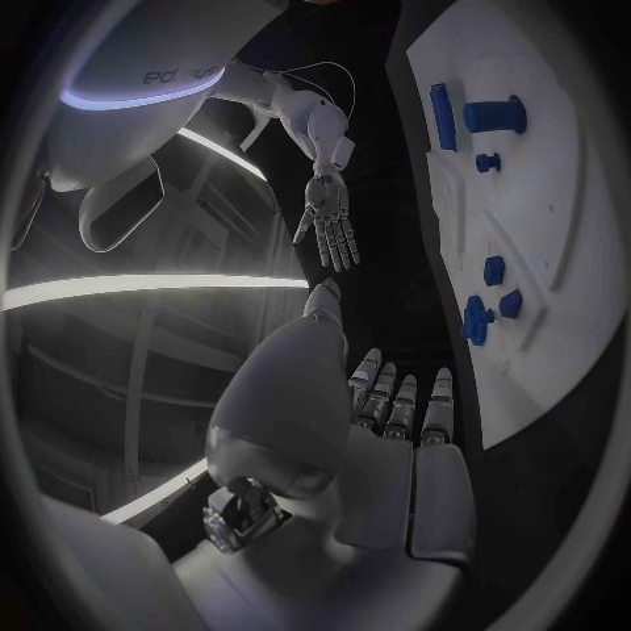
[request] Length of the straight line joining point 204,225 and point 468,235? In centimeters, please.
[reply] I get 246.7 centimeters.
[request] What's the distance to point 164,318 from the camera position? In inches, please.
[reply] 60.1 inches, roughly.
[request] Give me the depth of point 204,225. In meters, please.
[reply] I'd say 1.859 meters.
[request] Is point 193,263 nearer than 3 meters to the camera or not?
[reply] Yes
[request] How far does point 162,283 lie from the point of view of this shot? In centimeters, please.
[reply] Close to 106.4 centimeters.
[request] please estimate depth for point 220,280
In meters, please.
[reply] About 1.600 meters from the camera.
